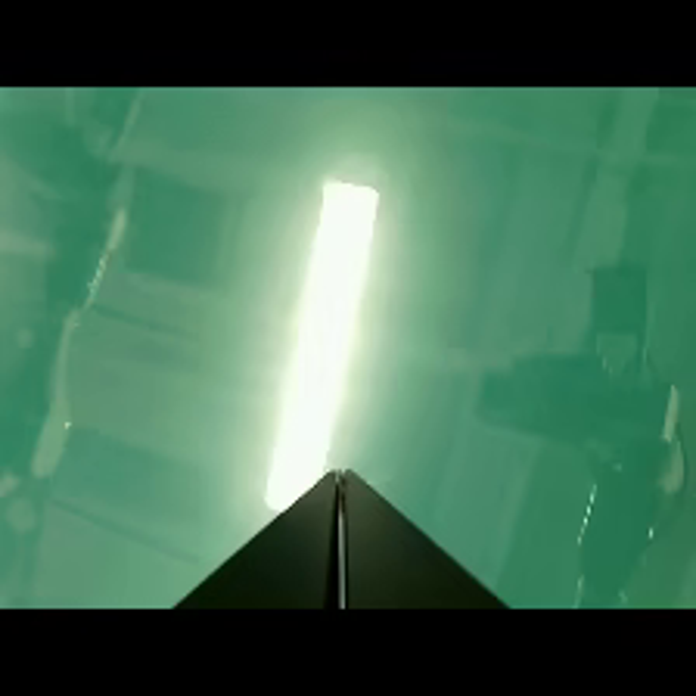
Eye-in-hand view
camera range to the spot at pixel (691, 480) ... 29.1 cm
the spot at pixel (452, 588) z-depth ... 10.7 cm
viewer distance to the spot at pixel (265, 579) ... 11.2 cm
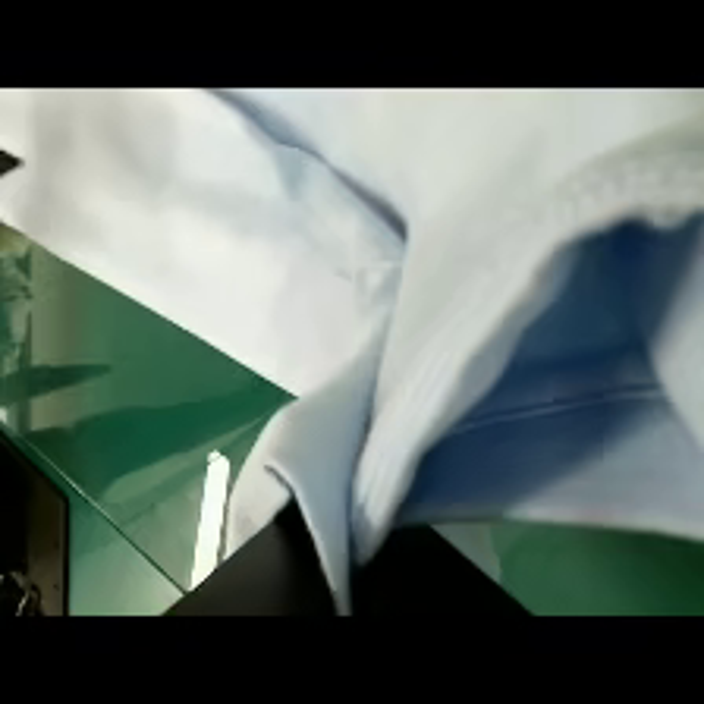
camera range to the spot at pixel (633, 589) ... 29.0 cm
the spot at pixel (45, 482) z-depth ... 70.9 cm
viewer distance to the spot at pixel (20, 595) ... 81.8 cm
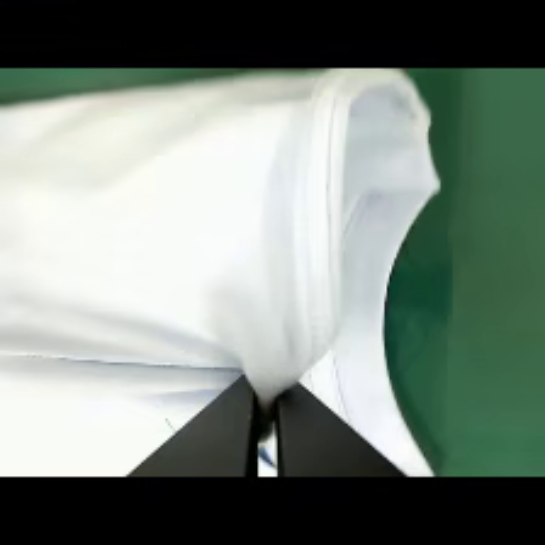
camera range to the spot at pixel (482, 405) ... 26.3 cm
the spot at pixel (492, 171) z-depth ... 23.9 cm
viewer distance to the spot at pixel (482, 159) ... 23.8 cm
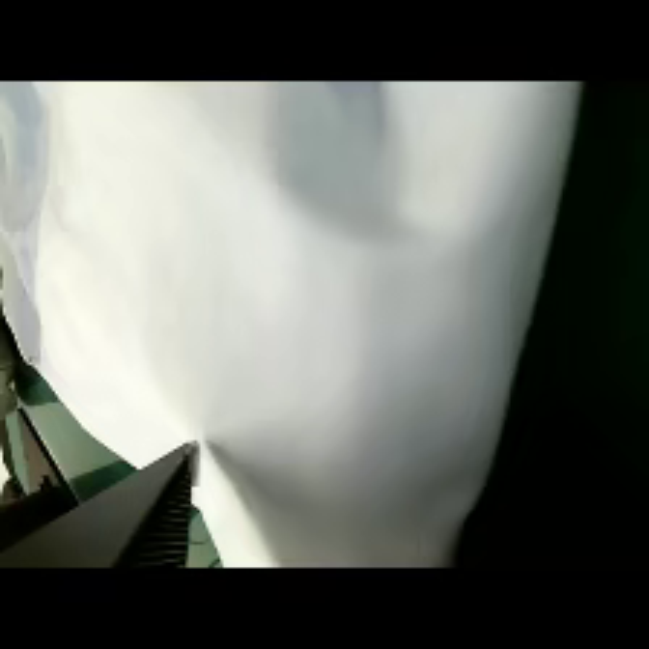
camera range to the spot at pixel (398, 227) ... 13.3 cm
the spot at pixel (537, 320) z-depth ... 12.5 cm
viewer distance to the spot at pixel (644, 357) ... 10.6 cm
